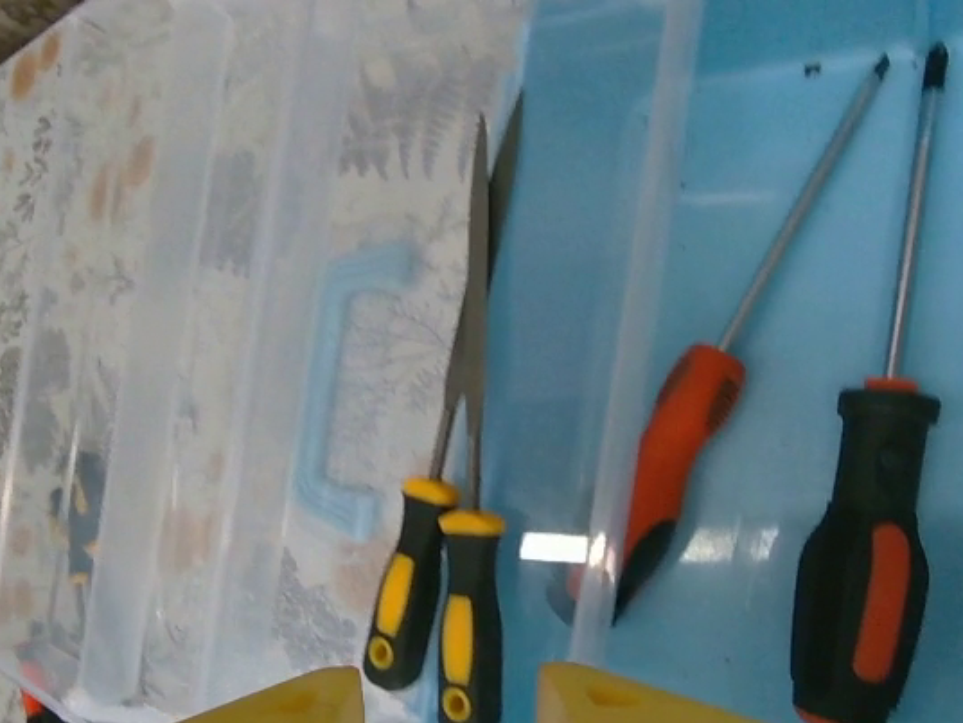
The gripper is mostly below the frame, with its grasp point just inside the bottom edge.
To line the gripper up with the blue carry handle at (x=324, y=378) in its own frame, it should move 5.6 centimetres left and 4.9 centimetres down.
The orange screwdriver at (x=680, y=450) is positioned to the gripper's right.
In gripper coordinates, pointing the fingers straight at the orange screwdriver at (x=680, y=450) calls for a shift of 7.6 centimetres right and 2.8 centimetres down.
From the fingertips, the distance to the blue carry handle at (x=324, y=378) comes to 26.0 centimetres.
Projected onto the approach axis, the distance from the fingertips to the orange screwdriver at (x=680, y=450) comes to 12.9 centimetres.
